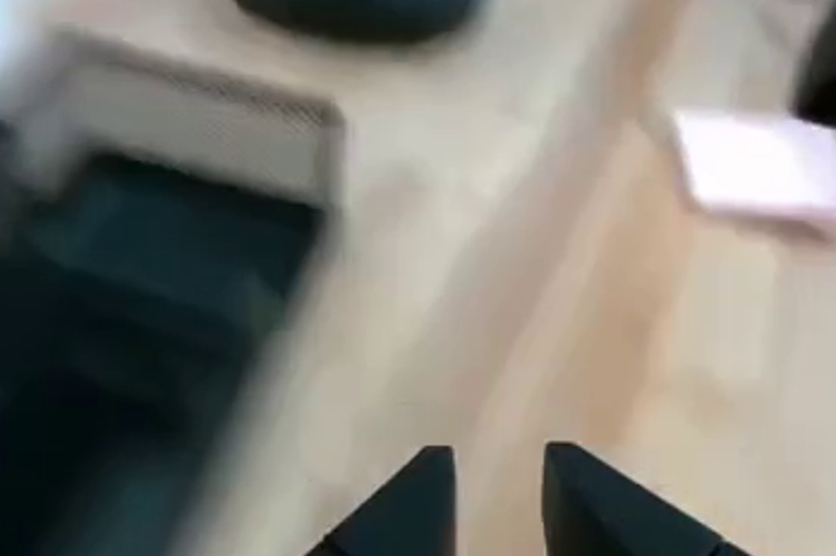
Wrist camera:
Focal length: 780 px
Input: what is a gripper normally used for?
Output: grabbing and holding things
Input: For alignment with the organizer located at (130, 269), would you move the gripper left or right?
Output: left
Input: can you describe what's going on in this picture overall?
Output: it's a blurry view of a light wooden surface from a gripper's camera, with two dark gripper fingers at the bottom. there's a dark container with a mesh-like edge on the left and a pale, flat item on the right. parts of other dark objects are cut off at the top and right edges.
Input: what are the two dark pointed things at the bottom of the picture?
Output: the gripper's fingers
